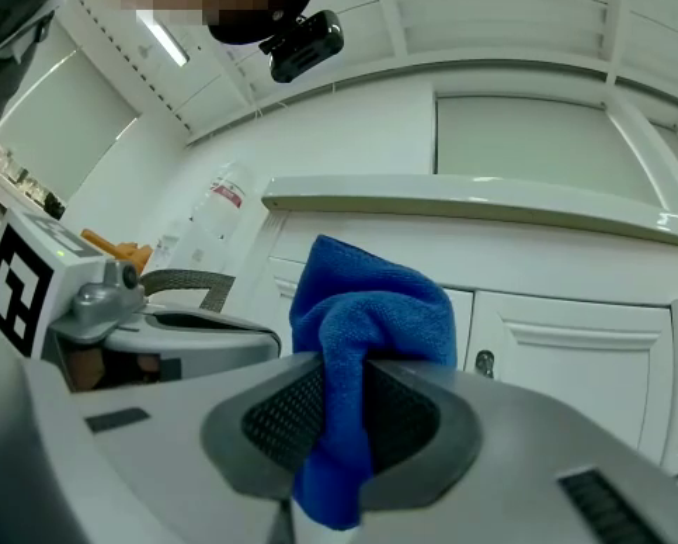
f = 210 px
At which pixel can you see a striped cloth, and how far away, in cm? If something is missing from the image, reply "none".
none

depth from camera for the surface at (214, 384)
In cm, please.
6.7 cm

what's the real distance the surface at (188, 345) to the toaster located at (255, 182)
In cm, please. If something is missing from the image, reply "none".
none

Tell me the distance from the viewpoint to the surface at (499, 146). In cm, please.
97.7 cm

Any idea how far the surface at (193, 106) is from the cloth located at (360, 350) in cm? If something is missing from the image, reply "none".
411.2 cm

